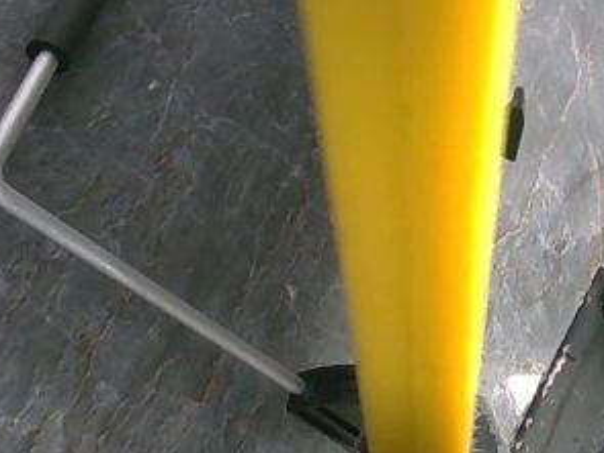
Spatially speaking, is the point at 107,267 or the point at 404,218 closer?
the point at 404,218

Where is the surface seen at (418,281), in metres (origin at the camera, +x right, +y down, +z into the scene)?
(0.007, 0.003, 0.051)

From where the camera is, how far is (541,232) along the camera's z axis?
1.328ft

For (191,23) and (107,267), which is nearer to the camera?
(107,267)

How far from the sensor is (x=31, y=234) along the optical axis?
0.204 m

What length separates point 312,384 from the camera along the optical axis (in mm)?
256

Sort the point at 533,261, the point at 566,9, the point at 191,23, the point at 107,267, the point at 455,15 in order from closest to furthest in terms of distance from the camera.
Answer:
the point at 455,15
the point at 107,267
the point at 191,23
the point at 533,261
the point at 566,9

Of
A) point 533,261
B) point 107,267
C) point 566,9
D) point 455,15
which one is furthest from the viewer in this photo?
point 566,9

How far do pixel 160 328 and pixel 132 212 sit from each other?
0.105 feet

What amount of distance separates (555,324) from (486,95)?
37.6 centimetres

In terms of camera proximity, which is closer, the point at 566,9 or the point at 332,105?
the point at 332,105

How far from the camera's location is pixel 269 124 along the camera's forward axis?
0.272 metres

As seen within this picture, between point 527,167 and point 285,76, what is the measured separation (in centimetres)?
17.5

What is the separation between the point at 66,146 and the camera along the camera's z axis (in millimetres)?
216

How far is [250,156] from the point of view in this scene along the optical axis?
0.262 meters

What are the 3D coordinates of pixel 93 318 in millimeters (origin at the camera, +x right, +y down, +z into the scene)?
(-51, 23, 209)

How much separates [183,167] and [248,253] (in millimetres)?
32

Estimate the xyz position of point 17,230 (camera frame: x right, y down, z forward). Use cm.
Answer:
(-6.5, 0.2, 20.1)

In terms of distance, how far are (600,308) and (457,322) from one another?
1.374 ft

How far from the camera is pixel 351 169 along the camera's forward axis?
1.86 inches

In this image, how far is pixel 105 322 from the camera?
21.2 centimetres

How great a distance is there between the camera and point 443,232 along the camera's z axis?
4.8 cm

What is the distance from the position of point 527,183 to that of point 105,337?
0.849 ft
